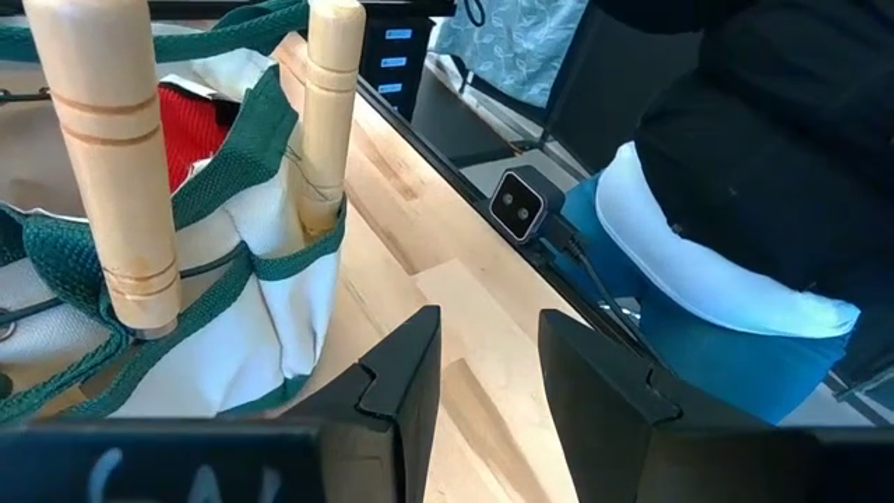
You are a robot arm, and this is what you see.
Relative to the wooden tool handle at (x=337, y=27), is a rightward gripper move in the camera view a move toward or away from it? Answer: away from
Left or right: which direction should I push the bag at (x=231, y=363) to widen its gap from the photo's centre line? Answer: left
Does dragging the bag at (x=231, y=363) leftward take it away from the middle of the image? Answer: yes
